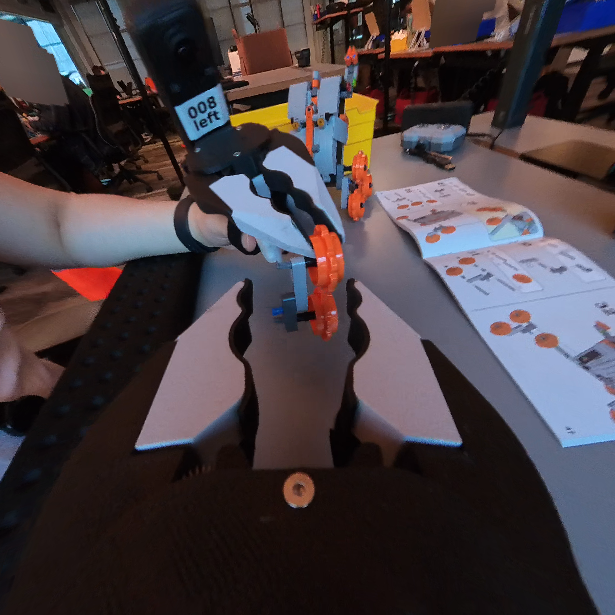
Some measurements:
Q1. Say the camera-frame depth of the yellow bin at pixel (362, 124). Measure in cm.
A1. Approximately 43 cm.

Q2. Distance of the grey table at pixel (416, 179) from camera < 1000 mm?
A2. Yes.

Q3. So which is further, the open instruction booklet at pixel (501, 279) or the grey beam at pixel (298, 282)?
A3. The open instruction booklet.

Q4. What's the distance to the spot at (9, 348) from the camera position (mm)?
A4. Approximately 243 mm.

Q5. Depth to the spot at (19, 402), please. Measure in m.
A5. Approximately 0.21 m.

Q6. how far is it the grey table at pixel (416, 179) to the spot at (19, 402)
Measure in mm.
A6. Approximately 541 mm.

